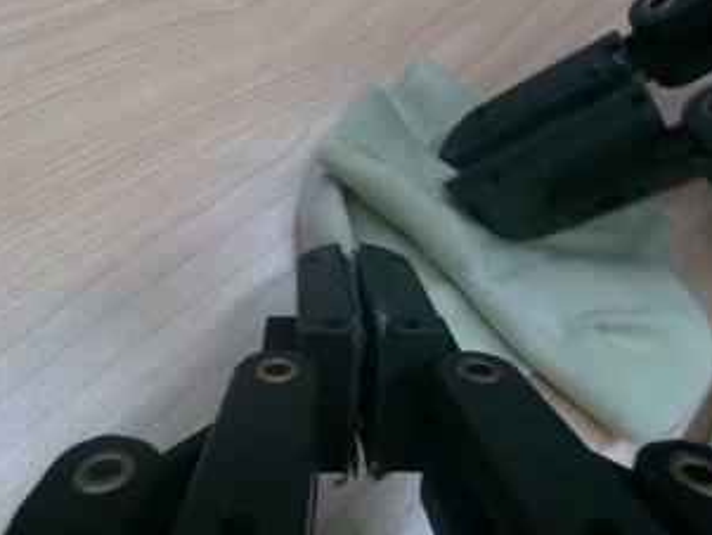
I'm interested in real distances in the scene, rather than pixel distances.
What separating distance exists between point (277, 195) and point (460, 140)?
0.046 m

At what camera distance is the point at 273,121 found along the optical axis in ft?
0.452

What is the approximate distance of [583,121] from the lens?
0.096 meters

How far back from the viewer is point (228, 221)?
0.396 feet

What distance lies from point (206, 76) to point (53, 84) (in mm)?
41

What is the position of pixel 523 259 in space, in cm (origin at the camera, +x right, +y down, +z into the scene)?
(3.4, -0.2, 10.9)

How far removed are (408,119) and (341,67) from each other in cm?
3.7

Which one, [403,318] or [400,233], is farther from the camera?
[400,233]

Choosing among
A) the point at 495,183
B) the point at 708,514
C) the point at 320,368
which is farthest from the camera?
the point at 495,183

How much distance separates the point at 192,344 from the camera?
0.105m

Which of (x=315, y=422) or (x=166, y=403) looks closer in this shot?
(x=315, y=422)

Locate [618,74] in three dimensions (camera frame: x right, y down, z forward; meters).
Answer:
(0.048, -0.036, 0.101)

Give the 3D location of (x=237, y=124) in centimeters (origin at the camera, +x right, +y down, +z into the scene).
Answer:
(-3.2, -3.8, 13.5)

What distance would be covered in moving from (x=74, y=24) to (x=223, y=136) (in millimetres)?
59

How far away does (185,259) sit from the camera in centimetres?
11.4

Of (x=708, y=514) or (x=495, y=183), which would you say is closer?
(x=708, y=514)

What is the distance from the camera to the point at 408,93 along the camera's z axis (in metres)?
0.131

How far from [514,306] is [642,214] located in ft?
0.154

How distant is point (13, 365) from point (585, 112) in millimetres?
118

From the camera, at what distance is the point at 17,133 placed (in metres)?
0.119

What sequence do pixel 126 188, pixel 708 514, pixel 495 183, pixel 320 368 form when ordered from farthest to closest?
pixel 126 188 → pixel 495 183 → pixel 320 368 → pixel 708 514

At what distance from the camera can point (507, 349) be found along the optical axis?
4.14 inches

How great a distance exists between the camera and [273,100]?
141mm
